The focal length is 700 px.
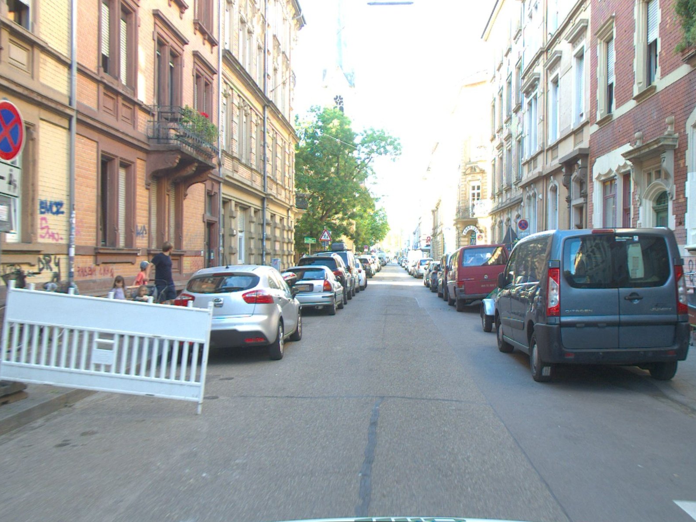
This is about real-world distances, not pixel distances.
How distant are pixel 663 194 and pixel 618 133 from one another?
266 centimetres

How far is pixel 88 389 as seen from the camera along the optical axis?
7.24 m

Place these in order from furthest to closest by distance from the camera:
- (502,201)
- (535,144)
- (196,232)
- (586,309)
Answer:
1. (502,201)
2. (535,144)
3. (196,232)
4. (586,309)

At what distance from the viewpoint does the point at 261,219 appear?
32.6 m

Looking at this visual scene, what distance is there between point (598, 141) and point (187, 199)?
12.1m

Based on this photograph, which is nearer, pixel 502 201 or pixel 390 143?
pixel 502 201

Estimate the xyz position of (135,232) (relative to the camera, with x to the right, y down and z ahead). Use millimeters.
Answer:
(-5000, -634, 16733)

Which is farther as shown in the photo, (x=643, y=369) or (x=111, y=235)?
(x=111, y=235)

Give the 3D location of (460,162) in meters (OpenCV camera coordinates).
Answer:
(9.67, -8.01, 59.75)

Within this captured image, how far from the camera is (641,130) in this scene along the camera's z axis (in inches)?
631

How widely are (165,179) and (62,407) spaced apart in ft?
38.8

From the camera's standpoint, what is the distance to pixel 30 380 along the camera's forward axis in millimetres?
7275

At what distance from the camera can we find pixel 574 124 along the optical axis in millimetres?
22691

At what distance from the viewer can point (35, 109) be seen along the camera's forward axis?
1208 cm

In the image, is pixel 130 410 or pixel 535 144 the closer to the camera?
pixel 130 410

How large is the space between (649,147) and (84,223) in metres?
12.0

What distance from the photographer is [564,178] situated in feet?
75.7

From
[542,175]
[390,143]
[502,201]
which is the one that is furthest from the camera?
[390,143]

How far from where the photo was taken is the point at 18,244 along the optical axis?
11752 mm

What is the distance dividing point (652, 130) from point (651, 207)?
5.58 ft

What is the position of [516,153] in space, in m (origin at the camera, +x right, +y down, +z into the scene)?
(8.05, -4.88, 33.17)

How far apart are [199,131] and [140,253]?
349 cm

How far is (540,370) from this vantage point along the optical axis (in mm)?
9136
